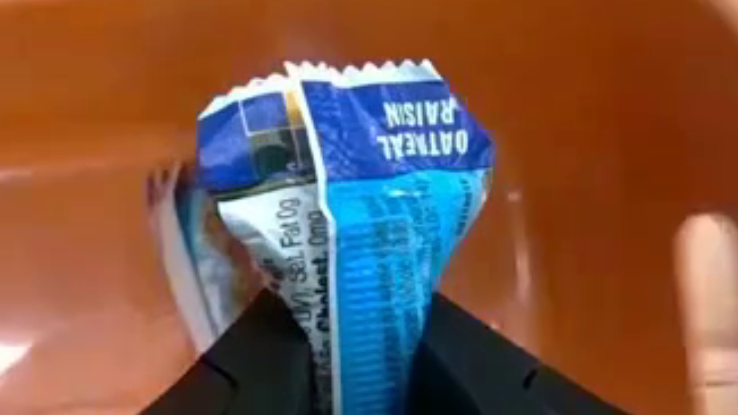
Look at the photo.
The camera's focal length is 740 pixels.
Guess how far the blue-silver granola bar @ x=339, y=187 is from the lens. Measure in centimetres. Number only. 7.3
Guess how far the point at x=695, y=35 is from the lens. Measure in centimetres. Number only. 16.5
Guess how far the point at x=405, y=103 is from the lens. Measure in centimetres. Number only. 8.3
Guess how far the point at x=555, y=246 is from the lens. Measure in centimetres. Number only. 24.7
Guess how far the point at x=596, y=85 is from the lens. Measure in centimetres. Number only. 19.6
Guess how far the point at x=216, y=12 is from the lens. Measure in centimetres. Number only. 16.1
